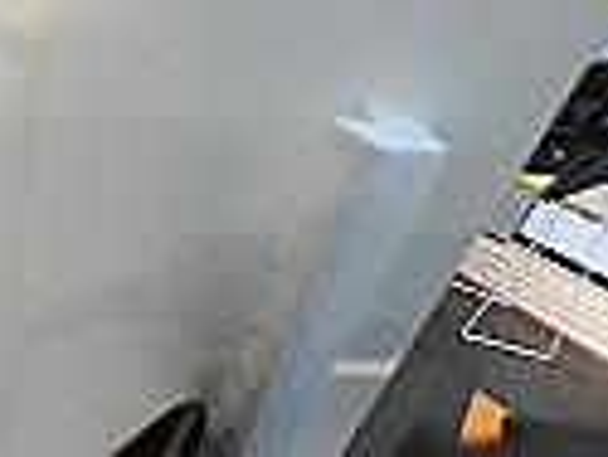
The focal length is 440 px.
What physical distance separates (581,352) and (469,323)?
0.714 m

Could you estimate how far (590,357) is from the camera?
8.269 feet

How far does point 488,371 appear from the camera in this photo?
2.061 meters

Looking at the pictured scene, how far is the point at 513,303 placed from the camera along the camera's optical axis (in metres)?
2.742

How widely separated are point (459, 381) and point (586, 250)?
6.486 feet

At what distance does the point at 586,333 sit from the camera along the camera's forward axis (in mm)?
2688

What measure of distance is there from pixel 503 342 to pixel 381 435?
3.656 ft

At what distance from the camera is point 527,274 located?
10.107ft

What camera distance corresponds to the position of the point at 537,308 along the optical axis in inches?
108.21

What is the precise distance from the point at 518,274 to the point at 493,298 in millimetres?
459

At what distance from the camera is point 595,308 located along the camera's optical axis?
9.711 ft

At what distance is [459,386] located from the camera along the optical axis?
74.57 inches

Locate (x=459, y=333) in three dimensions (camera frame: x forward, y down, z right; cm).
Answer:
(226.5, 53.4, 78.8)

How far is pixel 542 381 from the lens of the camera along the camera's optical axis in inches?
84.32

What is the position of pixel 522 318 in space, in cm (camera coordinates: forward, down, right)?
(266.2, 53.5, 129.0)

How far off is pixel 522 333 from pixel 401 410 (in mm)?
1206

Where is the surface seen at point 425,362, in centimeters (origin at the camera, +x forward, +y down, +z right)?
(195.8, 59.4, 53.6)
